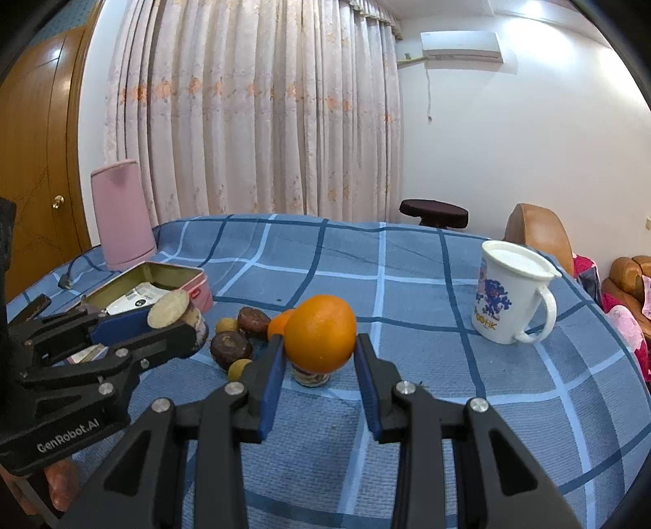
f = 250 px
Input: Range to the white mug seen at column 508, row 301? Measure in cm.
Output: Around 20 centimeters
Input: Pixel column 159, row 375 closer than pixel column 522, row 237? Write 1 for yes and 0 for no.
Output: 1
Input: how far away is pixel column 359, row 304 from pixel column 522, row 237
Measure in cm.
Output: Around 117 centimeters
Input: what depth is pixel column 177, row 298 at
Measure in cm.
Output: Around 14 centimeters
